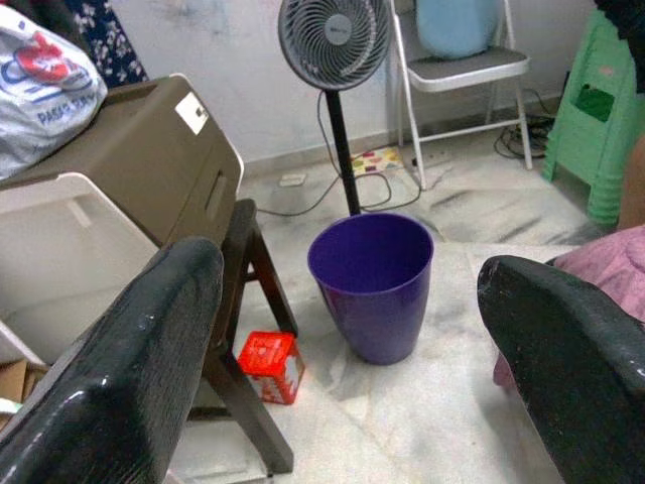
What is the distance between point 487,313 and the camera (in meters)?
0.101

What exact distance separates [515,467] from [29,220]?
34.58 inches

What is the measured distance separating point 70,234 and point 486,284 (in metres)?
0.472

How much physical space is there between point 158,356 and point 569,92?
151.6 cm

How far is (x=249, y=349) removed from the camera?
3.142 feet

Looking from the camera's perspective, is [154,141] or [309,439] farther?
[309,439]

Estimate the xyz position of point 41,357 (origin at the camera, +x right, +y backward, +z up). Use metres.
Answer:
(-0.418, -0.605, -0.171)

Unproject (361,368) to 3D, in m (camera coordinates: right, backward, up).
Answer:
(0.089, -1.003, -0.310)

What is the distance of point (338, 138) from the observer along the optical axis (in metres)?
1.140

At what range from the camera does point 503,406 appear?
86.3cm

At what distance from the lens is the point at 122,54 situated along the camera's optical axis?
1360 millimetres

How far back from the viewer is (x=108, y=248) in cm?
46.3

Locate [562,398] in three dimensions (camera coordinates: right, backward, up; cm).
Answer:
(4.3, -7.3, -2.8)

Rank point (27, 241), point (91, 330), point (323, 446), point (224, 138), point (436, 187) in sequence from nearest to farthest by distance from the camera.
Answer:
point (91, 330) < point (27, 241) < point (224, 138) < point (323, 446) < point (436, 187)

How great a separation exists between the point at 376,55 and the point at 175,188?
2.042 ft

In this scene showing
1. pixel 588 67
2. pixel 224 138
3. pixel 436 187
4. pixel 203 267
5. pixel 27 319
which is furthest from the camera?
pixel 436 187

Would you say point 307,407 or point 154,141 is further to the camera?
point 307,407

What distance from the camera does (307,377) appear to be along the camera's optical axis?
3.337 feet

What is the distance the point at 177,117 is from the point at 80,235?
0.243m

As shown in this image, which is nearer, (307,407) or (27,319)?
(27,319)

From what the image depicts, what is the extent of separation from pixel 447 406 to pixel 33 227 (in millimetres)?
821

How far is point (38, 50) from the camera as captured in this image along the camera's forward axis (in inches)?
21.13

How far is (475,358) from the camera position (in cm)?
95.9
